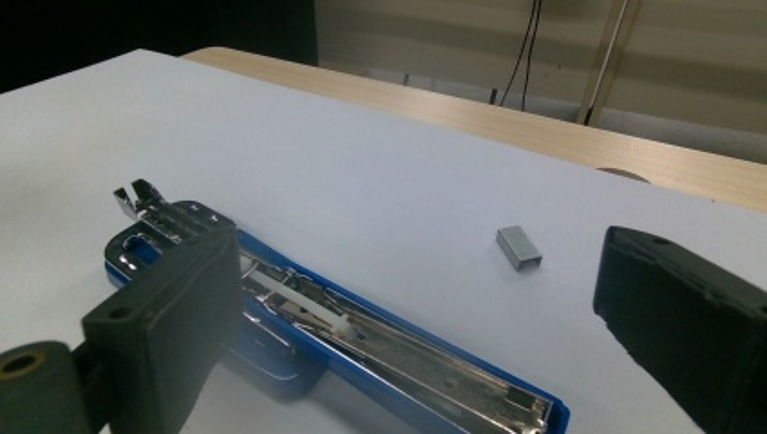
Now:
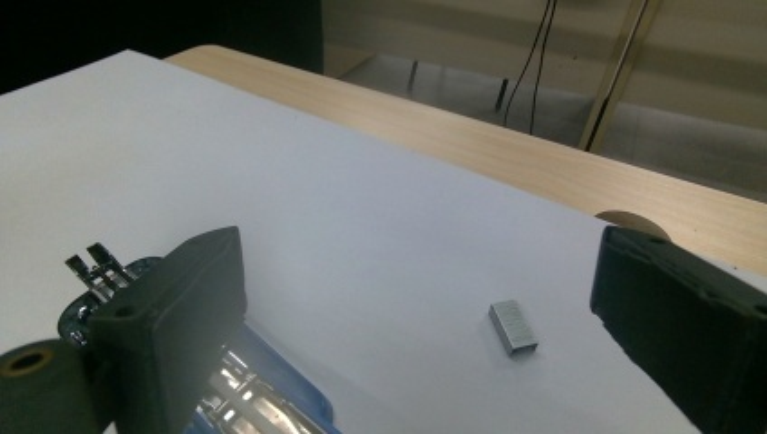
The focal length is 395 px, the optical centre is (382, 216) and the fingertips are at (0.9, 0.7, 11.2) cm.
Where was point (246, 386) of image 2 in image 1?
[289, 279]
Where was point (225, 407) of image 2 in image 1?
[271, 295]
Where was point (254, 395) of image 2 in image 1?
[298, 286]
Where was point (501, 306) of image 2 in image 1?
[508, 230]
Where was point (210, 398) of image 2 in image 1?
[258, 290]
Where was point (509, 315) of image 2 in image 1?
[515, 237]
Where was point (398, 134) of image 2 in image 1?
[401, 113]
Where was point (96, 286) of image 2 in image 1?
[141, 217]
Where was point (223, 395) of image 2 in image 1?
[267, 287]
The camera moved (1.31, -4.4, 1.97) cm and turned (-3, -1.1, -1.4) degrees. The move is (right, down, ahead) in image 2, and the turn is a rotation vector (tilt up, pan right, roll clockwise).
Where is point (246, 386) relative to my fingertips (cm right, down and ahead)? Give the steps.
Same point in image 1: (289, 279)
Lens distortion: small
Corrected for the turn = (289, 279) rotated by (3, 1.1, 1.4) degrees = (296, 256)
Shift in y = 256 - 386 = -130 px
Pixels from centre = 256 - 216 = 40 px
Depth = (focal length * move down - pixels from centre * move ahead) / shift = (395 * (-4.4) - 40 * 1.97) / (-130) = (-1738 - 78.8) / (-130) = -1816.8 / (-130) = 14.0 cm
Right of the camera = (x - centre x) * depth / focal length = (246 - 382) * 14.0 / 395 = -4.8 cm
Down from the camera = (y - centre y) * depth / focal length = (386 - 216) * 14.0 / 395 = 6.0 cm
From the fingertips = (right, down, depth) - fingertips = (-4.8, 6.0, 14.0) - (0.9, 0.7, 11.2) = (-5.7, 5.3, 2.8) cm
Between the fingers? no
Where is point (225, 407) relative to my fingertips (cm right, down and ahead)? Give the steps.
Same point in image 1: (271, 295)
Lens distortion: small
Corrected for the turn = (271, 295) rotated by (3, 1.1, 1.4) degrees = (278, 271)
Shift in y = 271 - 407 = -136 px
Pixels from centre = 271 - 216 = 55 px
Depth = (focal length * move down - pixels from centre * move ahead) / shift = (395 * (-4.4) - 55 * 1.97) / (-136) = (-1738 - 108.35) / (-136) = -1846.35 / (-136) = 13.6 cm
Right of the camera ≈ -5.5 cm
Down from the camera ≈ 6.7 cm
From the fingertips = (right, down, depth) - fingertips = (-5.5, 6.7, 13.6) - (0.9, 0.7, 11.2) = (-6.4, 6.0, 2.4) cm
Between the fingers? no
